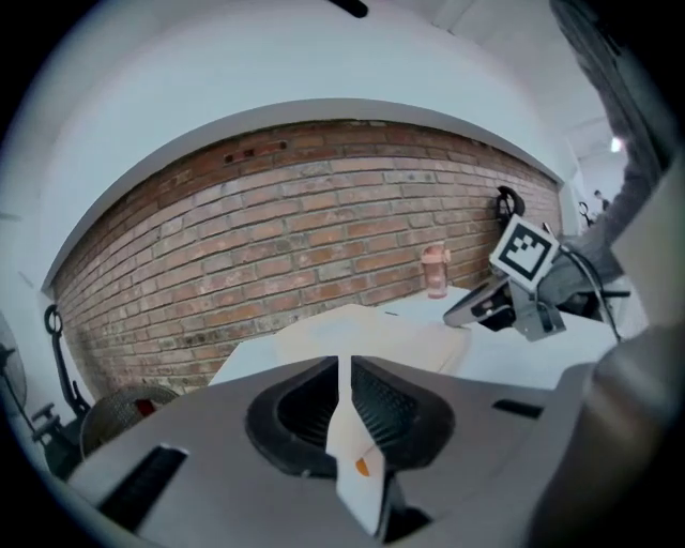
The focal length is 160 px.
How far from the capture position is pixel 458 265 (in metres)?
0.619

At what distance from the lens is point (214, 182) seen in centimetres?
41.4

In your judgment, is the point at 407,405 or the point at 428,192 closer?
the point at 407,405

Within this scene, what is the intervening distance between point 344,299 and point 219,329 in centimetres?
45.1

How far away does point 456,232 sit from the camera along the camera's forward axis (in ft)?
1.968

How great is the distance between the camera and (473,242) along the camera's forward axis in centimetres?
62.6

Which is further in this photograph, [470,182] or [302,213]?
[470,182]

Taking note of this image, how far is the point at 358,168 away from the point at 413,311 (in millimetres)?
512

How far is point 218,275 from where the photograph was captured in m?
0.450

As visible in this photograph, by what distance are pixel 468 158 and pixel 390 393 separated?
3.326ft

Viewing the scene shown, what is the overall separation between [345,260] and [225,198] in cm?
45.4

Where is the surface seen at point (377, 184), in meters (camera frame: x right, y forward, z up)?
(0.115, 0.517, 0.318)

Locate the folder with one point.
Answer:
(364, 333)

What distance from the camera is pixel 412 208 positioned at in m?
0.549

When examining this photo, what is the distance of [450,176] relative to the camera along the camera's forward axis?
56.9 centimetres

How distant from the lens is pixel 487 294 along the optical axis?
6.68 inches

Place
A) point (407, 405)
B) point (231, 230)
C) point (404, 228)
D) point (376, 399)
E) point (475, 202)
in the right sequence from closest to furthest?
1. point (407, 405)
2. point (376, 399)
3. point (231, 230)
4. point (404, 228)
5. point (475, 202)

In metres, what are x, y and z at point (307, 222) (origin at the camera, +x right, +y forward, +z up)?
(-0.116, 0.489, 0.167)
